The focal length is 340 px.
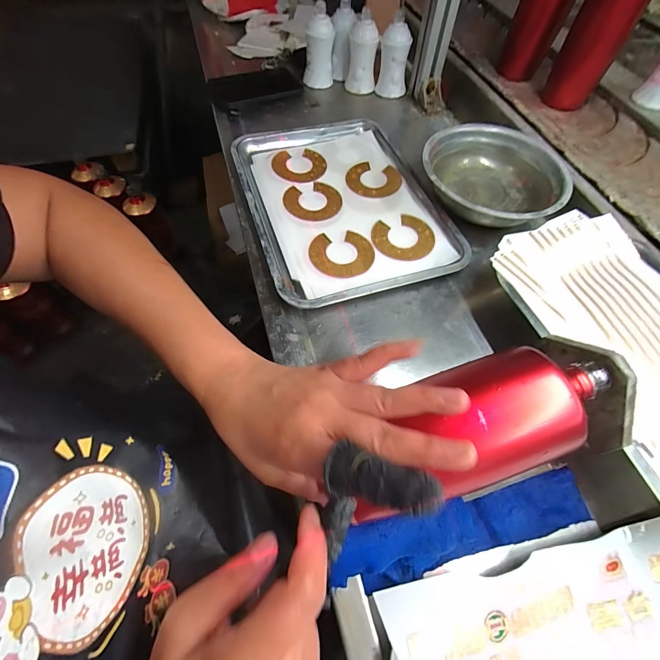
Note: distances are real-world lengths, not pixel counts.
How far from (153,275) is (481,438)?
27.4 centimetres

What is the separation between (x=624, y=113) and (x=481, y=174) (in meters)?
0.332

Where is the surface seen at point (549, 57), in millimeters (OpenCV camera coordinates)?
(422, -524, 652)

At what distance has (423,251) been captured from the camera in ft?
1.475

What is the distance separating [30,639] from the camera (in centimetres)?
15.1

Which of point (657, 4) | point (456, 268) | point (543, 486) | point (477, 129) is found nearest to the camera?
point (543, 486)

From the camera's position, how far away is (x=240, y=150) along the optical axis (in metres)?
0.537

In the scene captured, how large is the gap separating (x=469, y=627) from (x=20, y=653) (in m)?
0.271

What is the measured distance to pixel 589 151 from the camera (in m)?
0.556

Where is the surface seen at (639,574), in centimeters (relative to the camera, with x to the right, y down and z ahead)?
(25.7, 20.2, 28.0)

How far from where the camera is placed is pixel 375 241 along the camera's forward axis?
45.6 cm

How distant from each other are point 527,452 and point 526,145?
0.484 m

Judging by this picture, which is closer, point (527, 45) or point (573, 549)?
point (573, 549)

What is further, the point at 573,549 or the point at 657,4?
the point at 657,4

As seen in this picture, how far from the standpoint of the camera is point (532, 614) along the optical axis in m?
0.257

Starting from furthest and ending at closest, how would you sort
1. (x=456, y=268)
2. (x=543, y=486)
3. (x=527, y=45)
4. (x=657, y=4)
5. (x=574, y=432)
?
(x=657, y=4), (x=527, y=45), (x=456, y=268), (x=543, y=486), (x=574, y=432)

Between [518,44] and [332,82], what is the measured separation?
13.63 inches

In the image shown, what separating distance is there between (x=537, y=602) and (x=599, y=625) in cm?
5.4

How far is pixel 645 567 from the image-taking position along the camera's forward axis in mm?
283

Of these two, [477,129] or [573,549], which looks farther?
[477,129]

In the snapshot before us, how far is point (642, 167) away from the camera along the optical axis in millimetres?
539

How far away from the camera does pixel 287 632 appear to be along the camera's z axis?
157 millimetres

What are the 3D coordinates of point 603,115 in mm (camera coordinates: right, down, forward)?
(488, -382, 604)
